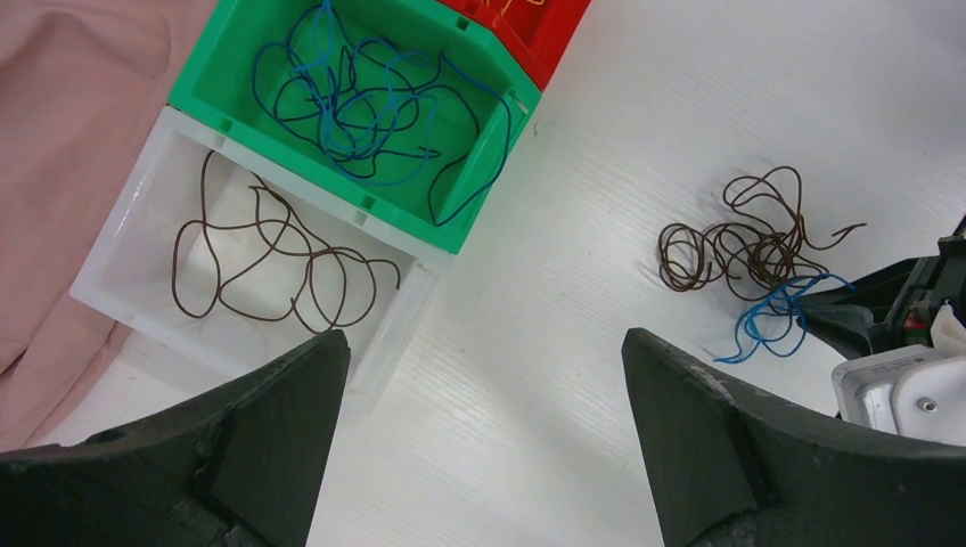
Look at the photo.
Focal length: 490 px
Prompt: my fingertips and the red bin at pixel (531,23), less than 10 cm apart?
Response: No.

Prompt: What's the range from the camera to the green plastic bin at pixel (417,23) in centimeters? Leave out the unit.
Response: 28.3

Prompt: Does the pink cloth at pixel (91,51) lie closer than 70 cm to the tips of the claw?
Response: Yes.

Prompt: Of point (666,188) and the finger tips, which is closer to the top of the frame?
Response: Point (666,188).

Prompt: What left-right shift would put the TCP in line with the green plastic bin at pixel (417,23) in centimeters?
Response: left 3.9

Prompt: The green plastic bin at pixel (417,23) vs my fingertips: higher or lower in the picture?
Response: Higher.

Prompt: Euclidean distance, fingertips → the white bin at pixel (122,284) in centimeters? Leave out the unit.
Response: 25.4

